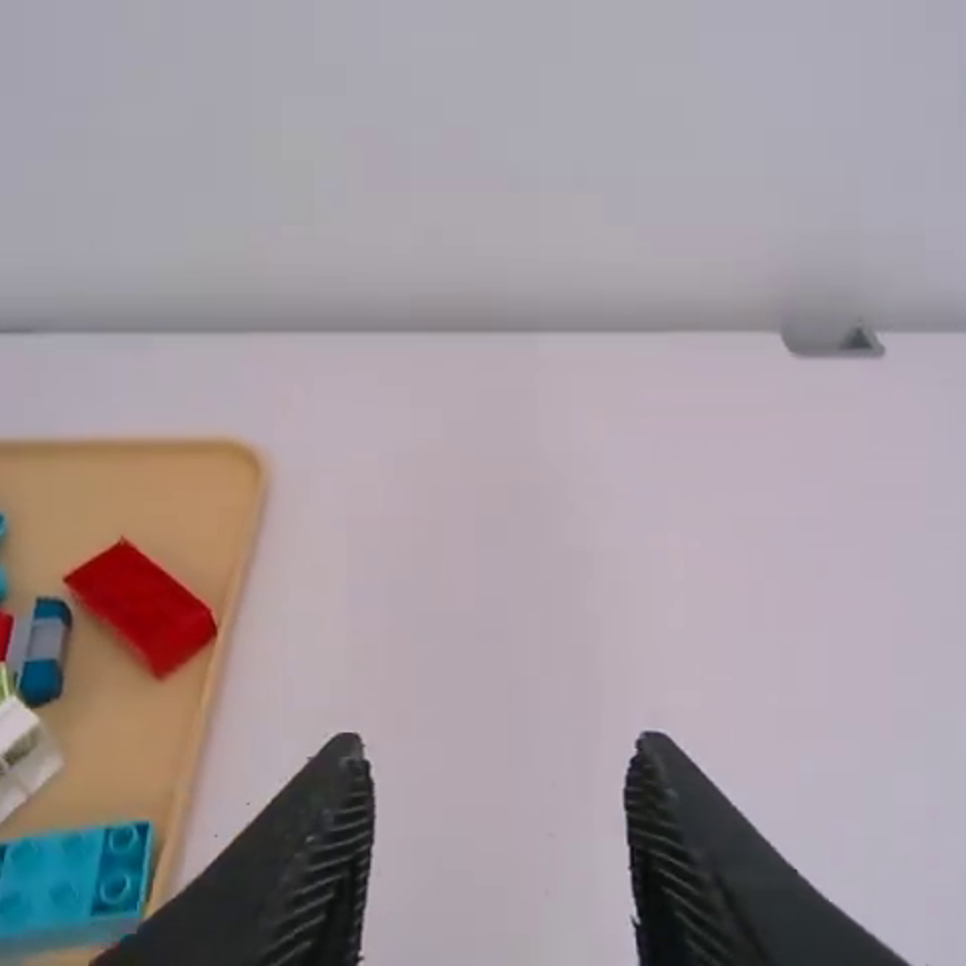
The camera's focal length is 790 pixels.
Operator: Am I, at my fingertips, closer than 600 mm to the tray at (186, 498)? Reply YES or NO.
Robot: YES
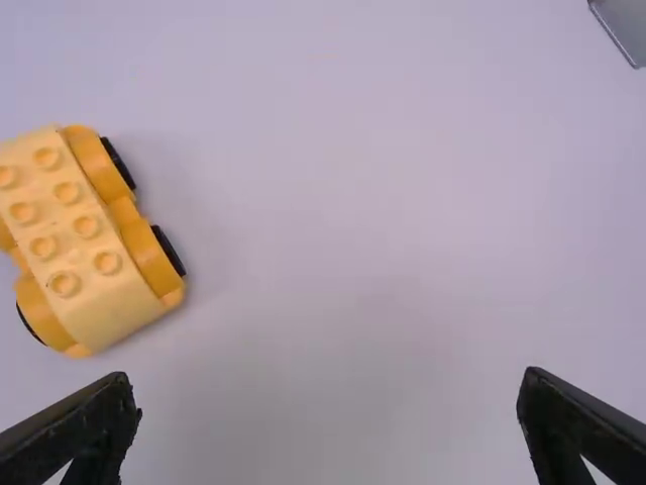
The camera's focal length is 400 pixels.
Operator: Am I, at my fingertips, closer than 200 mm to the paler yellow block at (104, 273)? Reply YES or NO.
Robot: YES
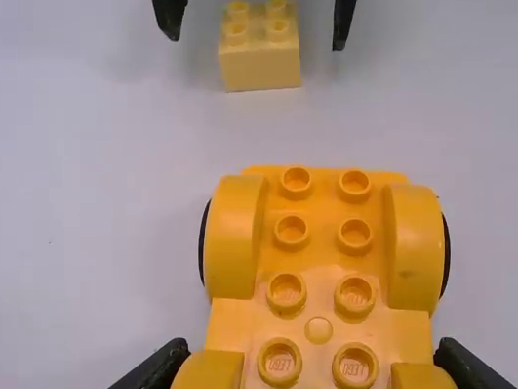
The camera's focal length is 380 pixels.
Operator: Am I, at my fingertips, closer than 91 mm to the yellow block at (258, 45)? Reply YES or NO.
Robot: NO
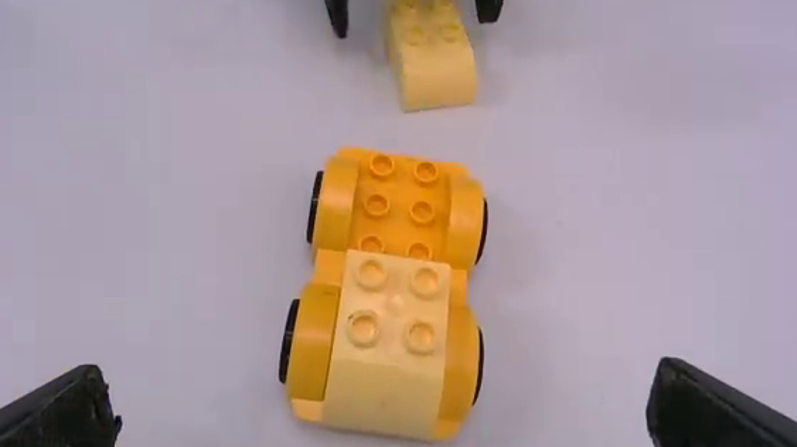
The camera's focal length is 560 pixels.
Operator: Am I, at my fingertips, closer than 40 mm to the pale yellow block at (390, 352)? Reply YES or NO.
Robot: NO
